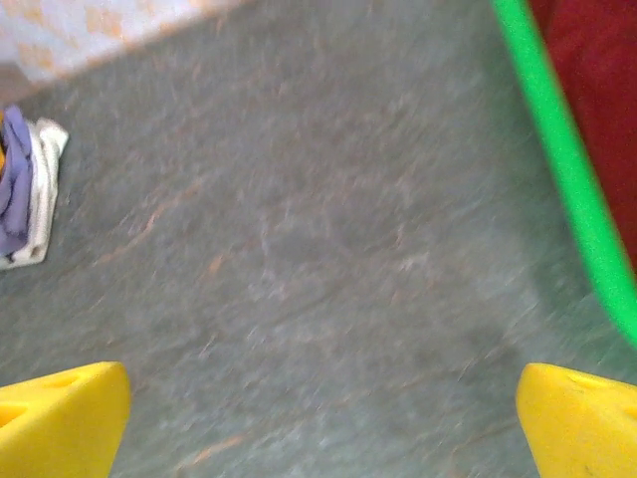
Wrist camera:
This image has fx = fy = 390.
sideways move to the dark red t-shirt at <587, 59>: right: 17.7 cm
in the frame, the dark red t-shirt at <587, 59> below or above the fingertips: above
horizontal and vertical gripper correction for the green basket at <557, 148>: right: 13.6 cm / up: 2.0 cm
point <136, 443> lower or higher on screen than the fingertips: lower
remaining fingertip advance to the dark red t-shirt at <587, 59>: 21.5 cm
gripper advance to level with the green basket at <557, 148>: 15.5 cm
